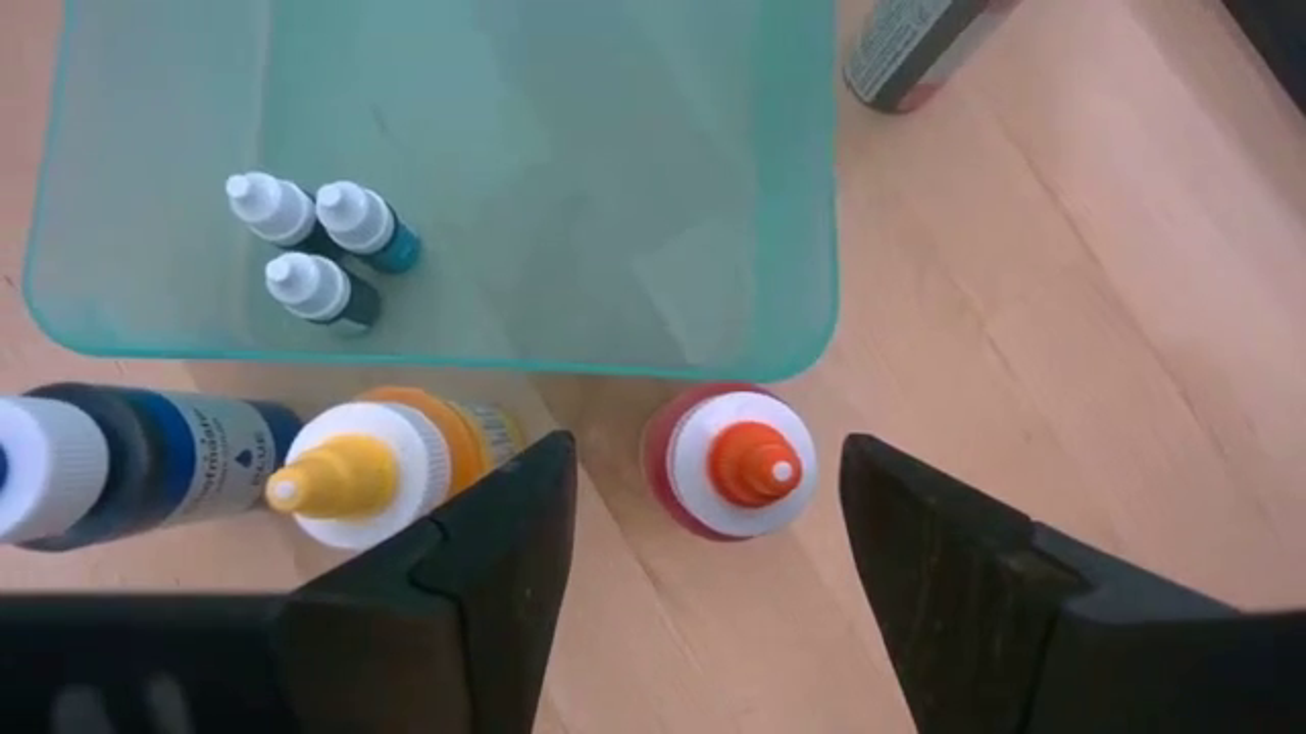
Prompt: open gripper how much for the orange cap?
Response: 15 mm

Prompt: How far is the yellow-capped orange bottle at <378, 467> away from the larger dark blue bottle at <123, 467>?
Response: 65 mm

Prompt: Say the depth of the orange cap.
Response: 123 mm

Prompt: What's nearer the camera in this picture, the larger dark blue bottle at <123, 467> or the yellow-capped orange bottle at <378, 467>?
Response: the yellow-capped orange bottle

